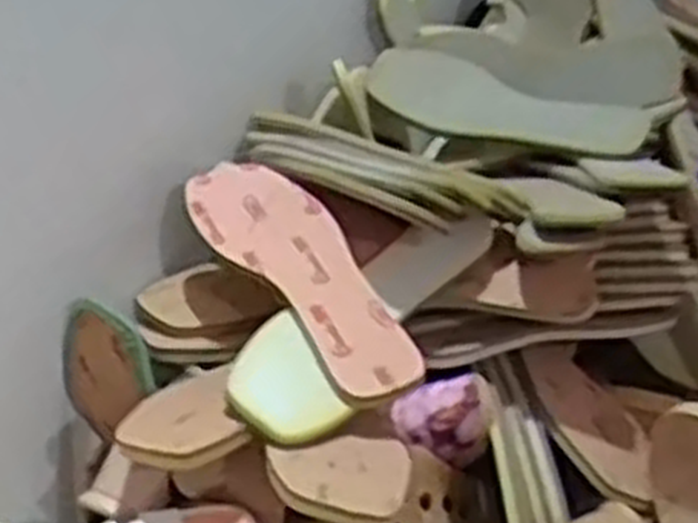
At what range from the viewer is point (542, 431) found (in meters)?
0.819

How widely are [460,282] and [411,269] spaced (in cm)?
3.9

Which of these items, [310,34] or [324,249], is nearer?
[324,249]

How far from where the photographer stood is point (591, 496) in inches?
31.62

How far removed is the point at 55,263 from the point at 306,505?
0.839 feet

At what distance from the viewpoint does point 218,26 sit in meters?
0.893

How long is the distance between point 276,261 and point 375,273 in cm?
8.7

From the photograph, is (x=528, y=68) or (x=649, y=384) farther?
(x=528, y=68)

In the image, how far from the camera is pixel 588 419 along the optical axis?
2.722 ft

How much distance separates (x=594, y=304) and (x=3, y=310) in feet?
1.362

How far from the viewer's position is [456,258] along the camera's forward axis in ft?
2.683

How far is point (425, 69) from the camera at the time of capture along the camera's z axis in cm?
99.3

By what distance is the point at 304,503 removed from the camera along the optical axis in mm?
643

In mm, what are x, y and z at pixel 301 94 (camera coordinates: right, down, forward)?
(-41, -143, 994)

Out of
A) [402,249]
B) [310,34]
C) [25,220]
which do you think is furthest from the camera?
[310,34]

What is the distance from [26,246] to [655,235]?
18.20 inches

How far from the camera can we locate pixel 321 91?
996mm

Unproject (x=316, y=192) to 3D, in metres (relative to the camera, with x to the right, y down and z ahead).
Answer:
(-0.023, -0.049, 0.832)

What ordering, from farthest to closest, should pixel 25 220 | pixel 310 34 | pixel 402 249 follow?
1. pixel 310 34
2. pixel 402 249
3. pixel 25 220

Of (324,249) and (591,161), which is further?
(591,161)

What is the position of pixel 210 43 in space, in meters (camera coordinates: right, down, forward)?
(-0.106, -0.167, 0.891)

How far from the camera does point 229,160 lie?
91.5cm

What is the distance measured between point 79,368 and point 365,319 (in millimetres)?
206
